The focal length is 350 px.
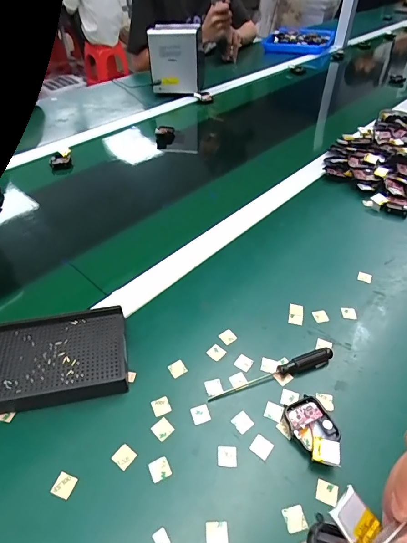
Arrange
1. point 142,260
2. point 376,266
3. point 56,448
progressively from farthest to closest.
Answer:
point 142,260, point 376,266, point 56,448

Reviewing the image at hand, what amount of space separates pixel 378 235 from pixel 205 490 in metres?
0.410

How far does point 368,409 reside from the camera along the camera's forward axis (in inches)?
12.68

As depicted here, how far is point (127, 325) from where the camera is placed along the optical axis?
0.384 meters

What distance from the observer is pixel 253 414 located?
0.319m

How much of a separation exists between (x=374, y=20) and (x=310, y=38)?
1238 mm

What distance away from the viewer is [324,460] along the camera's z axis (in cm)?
27.8

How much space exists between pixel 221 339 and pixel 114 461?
0.153 metres

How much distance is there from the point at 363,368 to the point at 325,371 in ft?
0.130

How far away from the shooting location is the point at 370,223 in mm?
531

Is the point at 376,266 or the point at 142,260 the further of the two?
the point at 142,260

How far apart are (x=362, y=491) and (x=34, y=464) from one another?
10.45 inches

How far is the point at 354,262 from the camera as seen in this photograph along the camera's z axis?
1.528 feet

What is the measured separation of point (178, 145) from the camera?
3.496ft

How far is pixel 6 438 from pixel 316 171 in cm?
60.3

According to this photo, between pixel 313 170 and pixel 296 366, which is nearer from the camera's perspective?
pixel 296 366

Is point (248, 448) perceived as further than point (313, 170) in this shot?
No

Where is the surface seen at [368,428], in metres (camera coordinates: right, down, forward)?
(0.147, 0.140, 0.310)

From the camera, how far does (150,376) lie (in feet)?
1.134

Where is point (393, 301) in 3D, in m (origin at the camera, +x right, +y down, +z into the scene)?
(0.227, 0.036, 0.416)

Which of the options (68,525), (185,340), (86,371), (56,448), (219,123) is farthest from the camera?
(219,123)

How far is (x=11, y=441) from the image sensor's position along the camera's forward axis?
301 millimetres

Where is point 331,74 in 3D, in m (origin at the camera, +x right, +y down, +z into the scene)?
(0.497, -0.765, 1.349)
